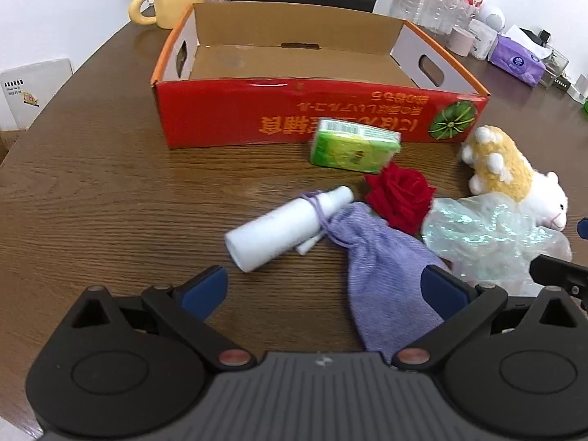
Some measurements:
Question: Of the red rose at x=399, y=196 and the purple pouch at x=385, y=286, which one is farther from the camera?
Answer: the red rose

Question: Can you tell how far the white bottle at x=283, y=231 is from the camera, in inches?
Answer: 7.6 in

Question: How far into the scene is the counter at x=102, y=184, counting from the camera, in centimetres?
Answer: 21.6 cm

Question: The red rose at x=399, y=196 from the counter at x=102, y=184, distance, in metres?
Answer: 0.248 m

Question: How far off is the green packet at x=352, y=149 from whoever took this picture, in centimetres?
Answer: 24.2 cm

